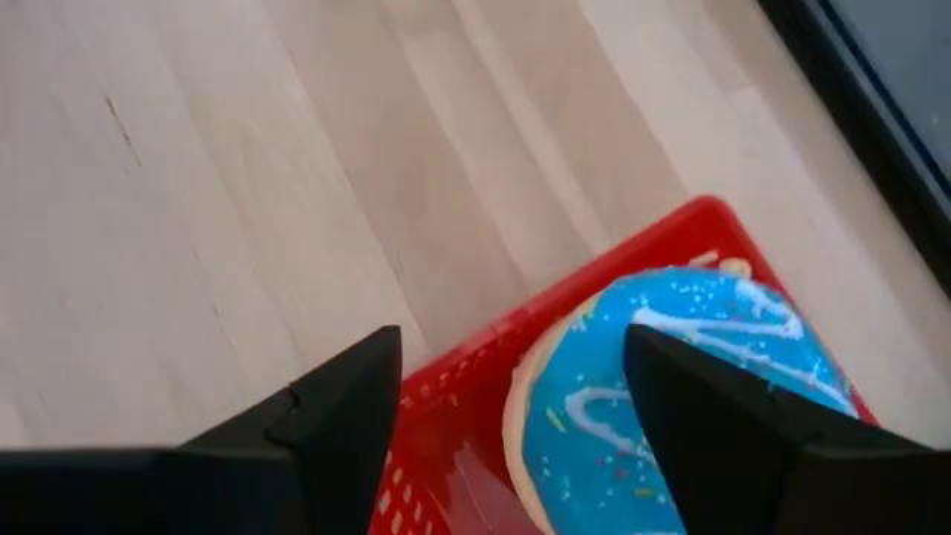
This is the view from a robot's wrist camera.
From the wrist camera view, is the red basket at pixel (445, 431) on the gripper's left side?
Yes
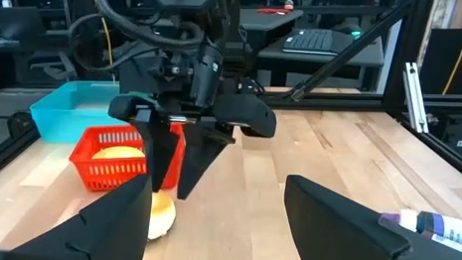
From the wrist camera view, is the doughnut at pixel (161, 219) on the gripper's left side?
Yes
